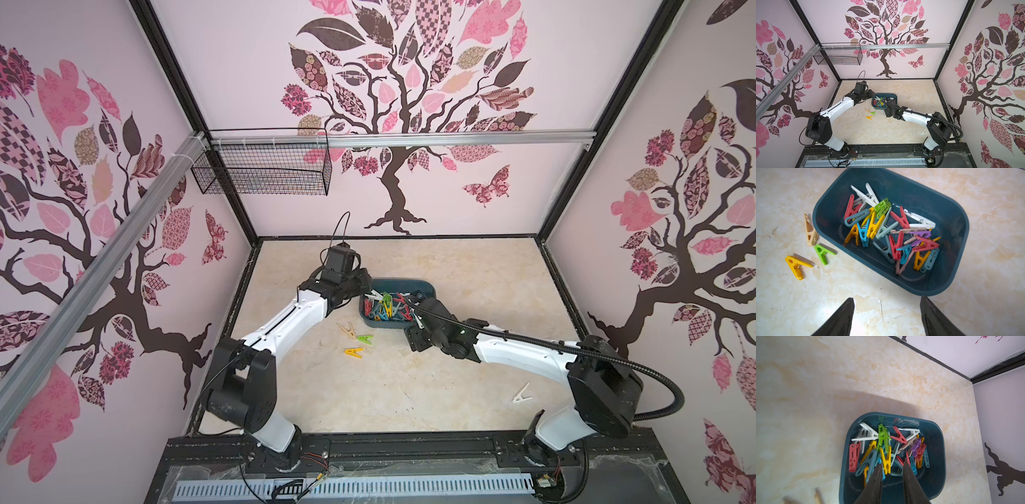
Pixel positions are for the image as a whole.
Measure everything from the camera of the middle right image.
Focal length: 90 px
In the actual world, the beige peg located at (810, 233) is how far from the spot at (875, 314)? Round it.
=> 21 centimetres
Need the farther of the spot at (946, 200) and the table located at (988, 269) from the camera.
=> the table located at (988, 269)
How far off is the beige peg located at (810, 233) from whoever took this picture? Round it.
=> 21 centimetres
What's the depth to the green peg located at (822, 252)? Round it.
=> 20 centimetres
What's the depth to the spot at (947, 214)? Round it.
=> 18 centimetres
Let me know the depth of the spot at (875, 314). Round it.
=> 18 centimetres
